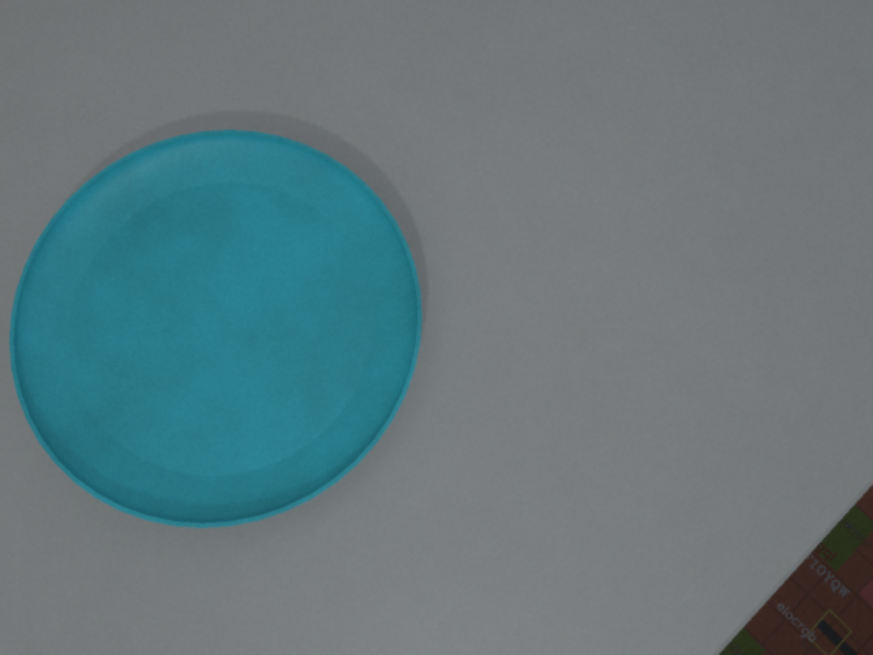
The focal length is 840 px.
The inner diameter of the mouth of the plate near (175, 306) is 13.7 centimetres.
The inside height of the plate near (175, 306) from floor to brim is 0.8 centimetres.
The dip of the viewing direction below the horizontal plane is 76 deg.
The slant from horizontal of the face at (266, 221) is 0 deg.
